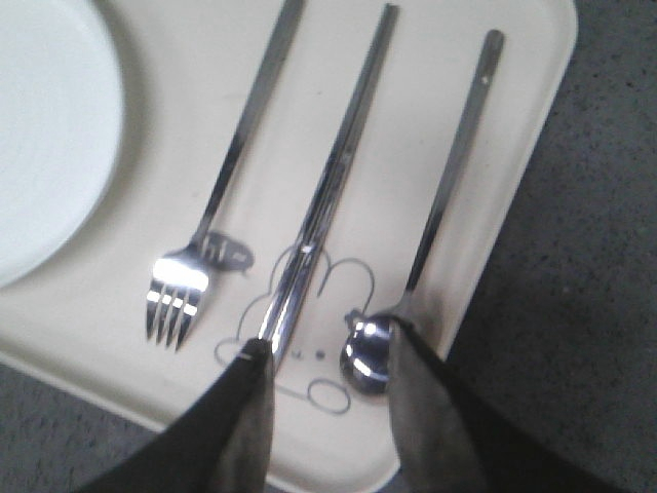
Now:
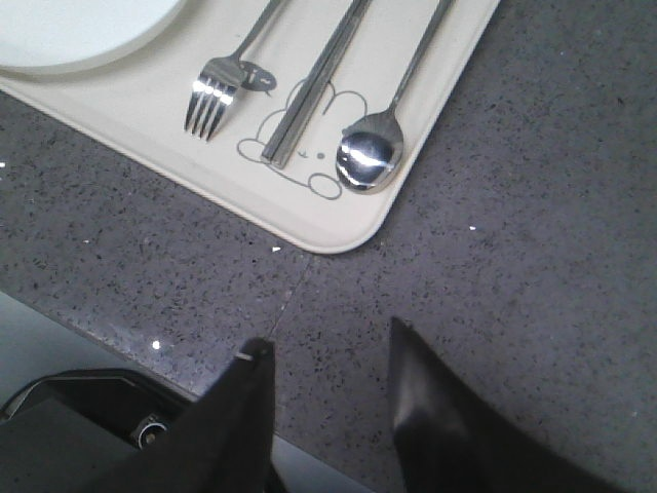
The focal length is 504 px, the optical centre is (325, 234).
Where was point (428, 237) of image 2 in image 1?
hidden
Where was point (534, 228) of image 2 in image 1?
[600, 434]
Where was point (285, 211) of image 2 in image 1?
[283, 439]
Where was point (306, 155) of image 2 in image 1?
[302, 355]
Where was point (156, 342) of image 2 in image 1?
out of view
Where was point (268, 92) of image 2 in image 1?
[245, 272]
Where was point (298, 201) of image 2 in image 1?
[297, 424]
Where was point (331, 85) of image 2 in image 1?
[324, 254]
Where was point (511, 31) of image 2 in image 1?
[569, 134]
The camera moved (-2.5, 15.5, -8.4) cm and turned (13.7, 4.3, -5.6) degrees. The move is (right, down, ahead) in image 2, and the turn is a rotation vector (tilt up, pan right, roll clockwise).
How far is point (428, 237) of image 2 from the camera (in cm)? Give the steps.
Same point in image 1: hidden, so can't triangulate
Depth by eye ≈ 28.6 cm
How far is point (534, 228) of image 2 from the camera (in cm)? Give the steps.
Same point in image 1: (600, 434)
Lens distortion: small
Corrected for the turn = (600, 434) rotated by (-13.7, -4.3, 5.6) degrees = (559, 608)
Shift in y = 608 − 228 = 380 px
Pixels from centre = 608 − 234 = 374 px
Depth = (focal length × move down − pixels from centre × move ahead) / shift = (504 × 15.5 − 374 × (-8.4)) / 380 = (7812 − (-3141.6)) / 380 = 10953.6 / 380 = 28.8 cm
